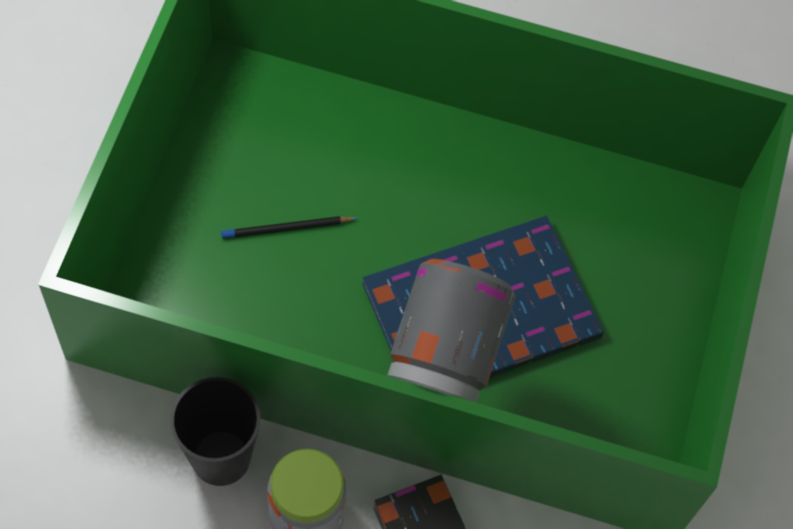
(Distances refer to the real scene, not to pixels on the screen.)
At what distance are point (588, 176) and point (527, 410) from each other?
26.8 centimetres

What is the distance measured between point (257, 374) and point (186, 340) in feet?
0.232

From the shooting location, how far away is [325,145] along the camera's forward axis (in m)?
1.607

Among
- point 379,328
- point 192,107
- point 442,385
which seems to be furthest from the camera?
point 192,107

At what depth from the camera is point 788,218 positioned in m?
1.602

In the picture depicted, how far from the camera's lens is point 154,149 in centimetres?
154.8

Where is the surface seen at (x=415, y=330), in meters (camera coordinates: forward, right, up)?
(1.326, 0.017, -0.056)

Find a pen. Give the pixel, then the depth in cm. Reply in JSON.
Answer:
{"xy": [285, 226], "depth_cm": 155.4}

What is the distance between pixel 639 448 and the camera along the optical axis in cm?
148.1

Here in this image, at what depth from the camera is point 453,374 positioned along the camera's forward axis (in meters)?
1.314

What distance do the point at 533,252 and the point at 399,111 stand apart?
8.43 inches

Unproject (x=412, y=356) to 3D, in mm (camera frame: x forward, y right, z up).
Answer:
(1319, 14, -78)

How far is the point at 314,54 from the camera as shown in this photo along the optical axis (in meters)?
1.626

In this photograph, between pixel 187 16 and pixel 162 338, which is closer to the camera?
pixel 162 338

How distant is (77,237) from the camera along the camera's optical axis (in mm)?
1375

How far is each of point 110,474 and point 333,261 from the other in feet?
0.991

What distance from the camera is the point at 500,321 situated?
4.388ft

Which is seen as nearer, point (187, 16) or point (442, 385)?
point (442, 385)
